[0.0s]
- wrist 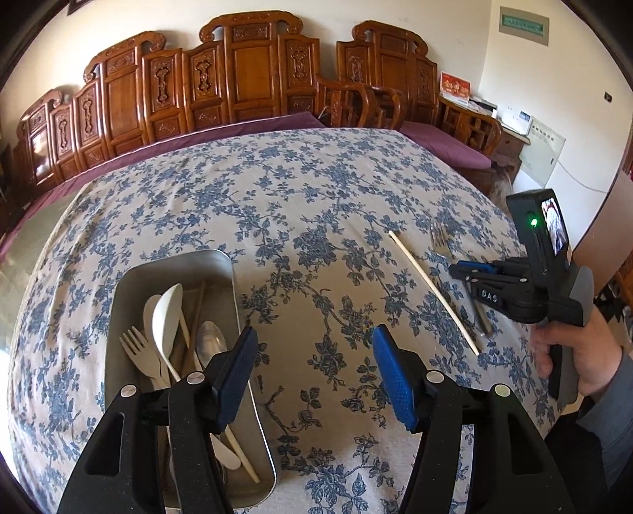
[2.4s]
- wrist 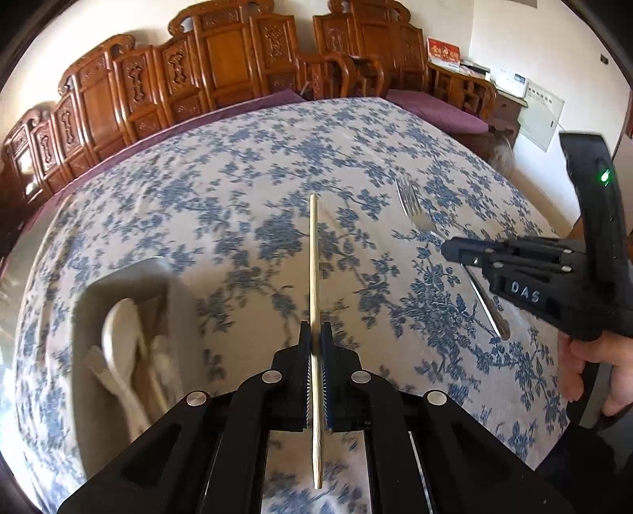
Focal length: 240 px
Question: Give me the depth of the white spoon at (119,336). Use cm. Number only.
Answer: 13.9

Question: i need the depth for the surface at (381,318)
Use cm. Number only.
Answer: 19.5

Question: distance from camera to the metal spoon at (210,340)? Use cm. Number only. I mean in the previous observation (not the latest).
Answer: 19.1

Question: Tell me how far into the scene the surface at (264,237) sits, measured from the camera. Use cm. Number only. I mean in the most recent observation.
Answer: 25.2

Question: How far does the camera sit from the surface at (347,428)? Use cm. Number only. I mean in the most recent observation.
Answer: 6.3

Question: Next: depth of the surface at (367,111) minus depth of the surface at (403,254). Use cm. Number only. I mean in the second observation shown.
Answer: 25.7

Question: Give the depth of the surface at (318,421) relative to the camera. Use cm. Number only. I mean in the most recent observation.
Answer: 10.7

